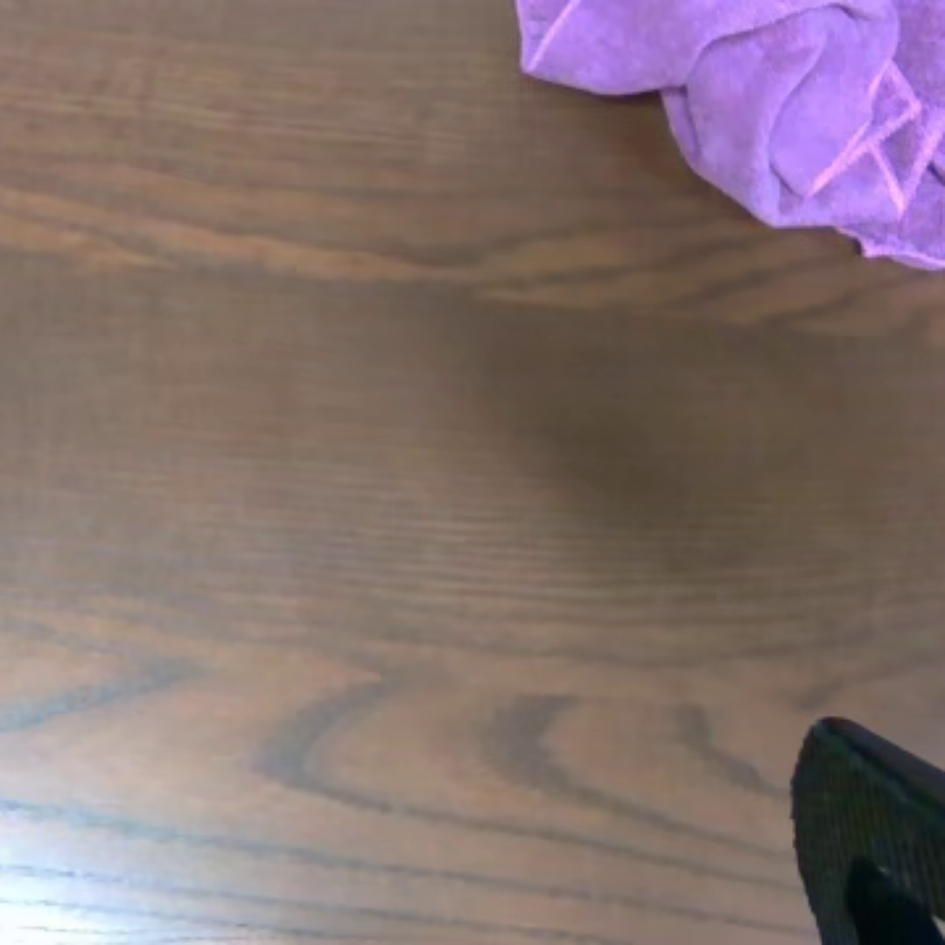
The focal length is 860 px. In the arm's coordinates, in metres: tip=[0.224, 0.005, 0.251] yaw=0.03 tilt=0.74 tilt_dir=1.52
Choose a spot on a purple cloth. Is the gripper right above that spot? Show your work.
Purple cloth: pixel (914, 122)
Where the gripper would land: (326, 752)
Error right in the picture ~ 0.271 m
Error up in the picture ~ 0.287 m
Picture right, in the arm's axes = (cos(yaw), sin(yaw)) = (cos(0.03), sin(0.03)) = (1.000, 0.030)
Picture up, in the arm's axes = (-sin(yaw), cos(yaw)) = (-0.030, 1.000)
Move = error right * picture right + error up * picture up = 0.271 * (1.000, 0.030) + 0.287 * (-0.030, 1.000) = (0.262, 0.295) m
Target = tip + move = (0.224, 0.005) + (0.262, 0.295) = (0.486, 0.300) m
Distance to move = sqrt(0.262**2 + 0.295**2) = 0.395 m
Lined up (within 0.02 m)? 0.395 >= 0.02, so no
